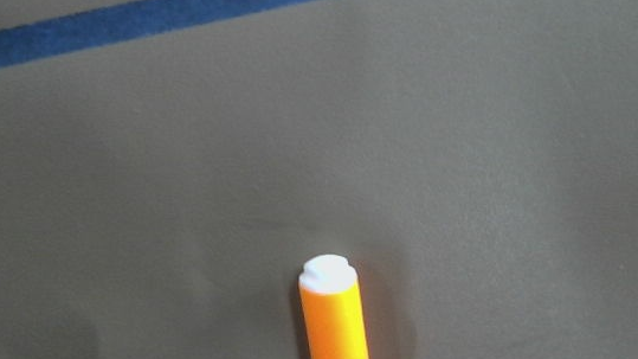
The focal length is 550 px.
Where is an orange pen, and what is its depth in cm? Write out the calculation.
Location: (328, 286)
Edges: (306, 329), (362, 321)
Apparent span = sqrt((362 - 306)**2 + (329 - 321)**2) = 57 px
Real span ~ 1.6 cm
Depth = focal length * real span / apparent span = 550 * 1.6 / 57 = 15.4 cm
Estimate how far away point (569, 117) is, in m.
0.156
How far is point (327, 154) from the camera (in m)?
0.156
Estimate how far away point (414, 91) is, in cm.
15.5
